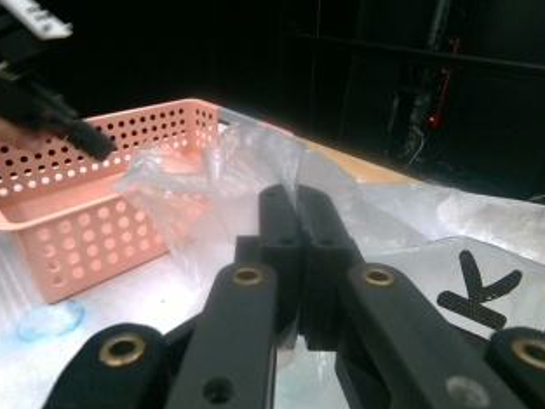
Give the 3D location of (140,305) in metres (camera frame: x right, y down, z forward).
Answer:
(-0.107, 0.082, 0.303)

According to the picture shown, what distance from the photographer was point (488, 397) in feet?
0.153

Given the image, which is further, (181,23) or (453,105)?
(453,105)

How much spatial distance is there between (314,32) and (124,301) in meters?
1.394

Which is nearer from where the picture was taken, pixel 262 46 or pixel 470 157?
pixel 262 46

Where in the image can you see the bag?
(232,171)

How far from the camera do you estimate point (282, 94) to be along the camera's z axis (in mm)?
1425

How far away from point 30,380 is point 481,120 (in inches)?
76.17

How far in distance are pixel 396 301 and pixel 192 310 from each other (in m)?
0.258

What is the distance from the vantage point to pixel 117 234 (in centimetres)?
31.1

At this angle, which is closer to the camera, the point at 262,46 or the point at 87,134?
the point at 87,134

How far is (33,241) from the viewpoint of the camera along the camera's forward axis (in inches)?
10.45

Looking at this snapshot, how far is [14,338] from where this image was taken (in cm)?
27.1

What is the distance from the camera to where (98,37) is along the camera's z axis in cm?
109.3

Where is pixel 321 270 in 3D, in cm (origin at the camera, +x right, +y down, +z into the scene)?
(1.0, 1.4, 8.0)

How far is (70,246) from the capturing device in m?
0.288

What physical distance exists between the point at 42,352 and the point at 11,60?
223 mm

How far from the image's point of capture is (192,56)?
1353mm
